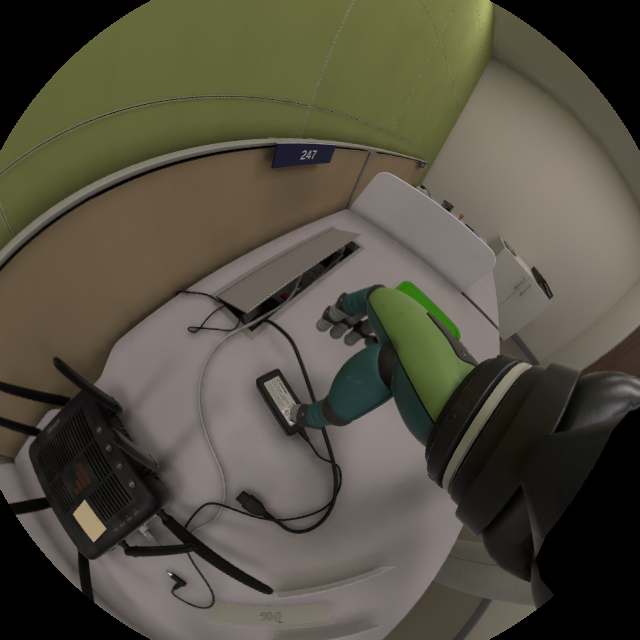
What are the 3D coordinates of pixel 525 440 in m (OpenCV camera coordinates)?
(0.048, 0.028, 0.029)

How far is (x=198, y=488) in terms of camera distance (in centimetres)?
19.9

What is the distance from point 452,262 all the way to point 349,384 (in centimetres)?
70.5

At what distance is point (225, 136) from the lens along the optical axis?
24.9 cm

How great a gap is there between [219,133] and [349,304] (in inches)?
13.90

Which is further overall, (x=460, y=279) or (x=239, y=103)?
(x=460, y=279)

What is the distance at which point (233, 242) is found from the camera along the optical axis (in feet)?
1.349

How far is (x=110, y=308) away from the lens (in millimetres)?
231

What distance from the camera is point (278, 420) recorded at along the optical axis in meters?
0.275

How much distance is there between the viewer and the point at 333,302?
1.469 ft

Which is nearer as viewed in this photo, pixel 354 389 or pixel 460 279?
pixel 354 389

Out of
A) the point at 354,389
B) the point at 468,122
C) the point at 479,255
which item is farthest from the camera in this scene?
the point at 468,122

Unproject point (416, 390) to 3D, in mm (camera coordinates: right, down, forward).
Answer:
(36, 26, 73)

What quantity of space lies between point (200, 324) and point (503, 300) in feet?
7.973

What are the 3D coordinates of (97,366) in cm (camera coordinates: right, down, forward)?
(-41.2, 8.6, 24.6)

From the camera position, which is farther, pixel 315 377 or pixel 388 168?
pixel 388 168

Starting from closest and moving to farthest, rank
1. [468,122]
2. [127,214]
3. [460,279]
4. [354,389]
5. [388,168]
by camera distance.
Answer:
[354,389] < [127,214] < [460,279] < [388,168] < [468,122]

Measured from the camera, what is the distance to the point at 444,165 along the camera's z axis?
1587mm

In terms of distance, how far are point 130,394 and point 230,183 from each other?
1.233 ft

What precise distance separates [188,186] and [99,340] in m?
0.292

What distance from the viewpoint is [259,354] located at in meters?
0.340

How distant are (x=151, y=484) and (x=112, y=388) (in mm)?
172

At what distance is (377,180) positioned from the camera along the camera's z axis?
1.974 ft
